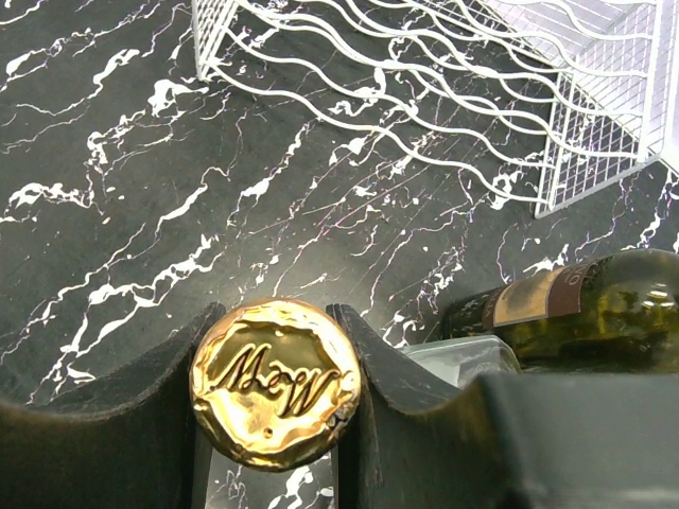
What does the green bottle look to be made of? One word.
Glass
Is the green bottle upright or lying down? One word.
Lying
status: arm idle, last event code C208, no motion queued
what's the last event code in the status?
C208
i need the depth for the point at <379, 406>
The point at <379, 406> sits about 0.066 m away.
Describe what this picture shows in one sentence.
A gripper holds something with a round gold top over a black marble-patterned surface, with a green glass bottle on the right, a clear container next to it and a white wire rack at the top.
